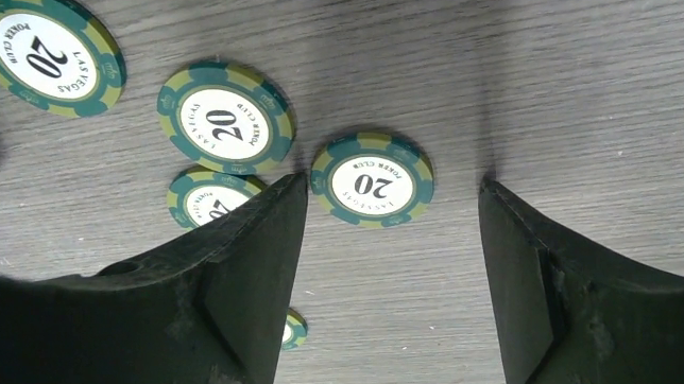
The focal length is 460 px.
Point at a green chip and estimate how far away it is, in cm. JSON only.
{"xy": [225, 115], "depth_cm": 13.4}
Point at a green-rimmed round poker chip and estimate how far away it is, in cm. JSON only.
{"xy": [301, 333], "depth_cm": 21.0}
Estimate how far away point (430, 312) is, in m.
0.199
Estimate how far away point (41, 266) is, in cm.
19.2
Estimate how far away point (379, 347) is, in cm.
21.9
